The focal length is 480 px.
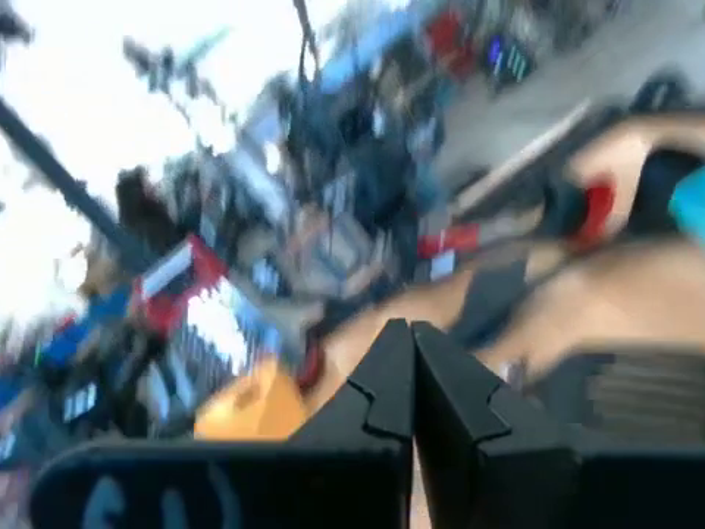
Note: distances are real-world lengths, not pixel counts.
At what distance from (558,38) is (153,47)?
349.4 centimetres

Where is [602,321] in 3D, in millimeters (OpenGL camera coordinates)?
(204, -46, -379)

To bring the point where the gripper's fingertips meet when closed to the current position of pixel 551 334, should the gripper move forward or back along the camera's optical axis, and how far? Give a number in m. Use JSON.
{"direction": "forward", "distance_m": 0.302}

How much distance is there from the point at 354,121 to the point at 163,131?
322.3 cm

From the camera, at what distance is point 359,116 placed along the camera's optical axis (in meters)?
0.612

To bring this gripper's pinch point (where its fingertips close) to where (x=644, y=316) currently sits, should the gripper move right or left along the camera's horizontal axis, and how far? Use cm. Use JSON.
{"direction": "right", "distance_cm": 20.8}

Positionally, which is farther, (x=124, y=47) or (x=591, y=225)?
(x=124, y=47)

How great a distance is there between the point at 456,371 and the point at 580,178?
635 millimetres

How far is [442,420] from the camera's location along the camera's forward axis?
75 millimetres

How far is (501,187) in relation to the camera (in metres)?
0.774

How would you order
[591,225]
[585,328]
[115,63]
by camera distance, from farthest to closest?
[115,63], [591,225], [585,328]

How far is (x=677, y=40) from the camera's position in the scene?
3.256 metres

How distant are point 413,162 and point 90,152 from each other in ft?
11.045

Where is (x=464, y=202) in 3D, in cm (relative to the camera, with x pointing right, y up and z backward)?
(19.8, 10.9, -82.8)

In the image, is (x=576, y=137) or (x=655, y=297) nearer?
(x=655, y=297)

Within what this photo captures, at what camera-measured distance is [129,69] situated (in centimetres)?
337.9

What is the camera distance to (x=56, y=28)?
3221 mm

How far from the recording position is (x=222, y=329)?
2.128 feet

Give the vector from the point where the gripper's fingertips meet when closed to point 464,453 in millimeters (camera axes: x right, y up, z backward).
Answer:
(1, -8, 44)

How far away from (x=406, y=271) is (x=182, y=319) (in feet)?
1.087

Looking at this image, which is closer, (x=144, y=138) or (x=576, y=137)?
(x=576, y=137)

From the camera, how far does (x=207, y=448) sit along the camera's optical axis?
0.036 metres

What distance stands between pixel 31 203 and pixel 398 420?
4.557 meters

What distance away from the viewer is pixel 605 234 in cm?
47.7

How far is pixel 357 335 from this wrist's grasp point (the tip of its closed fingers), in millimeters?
608

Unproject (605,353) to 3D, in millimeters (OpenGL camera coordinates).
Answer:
(174, -61, -319)

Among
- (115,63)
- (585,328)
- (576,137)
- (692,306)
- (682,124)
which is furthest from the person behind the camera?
(115,63)
